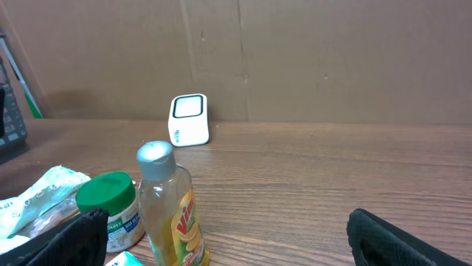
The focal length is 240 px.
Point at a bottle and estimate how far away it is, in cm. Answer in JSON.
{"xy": [167, 206], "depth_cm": 21.4}
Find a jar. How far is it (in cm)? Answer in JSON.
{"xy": [107, 193], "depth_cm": 29.0}
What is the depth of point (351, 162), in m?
0.434
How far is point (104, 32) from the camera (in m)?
0.675
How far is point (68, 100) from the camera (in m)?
0.840
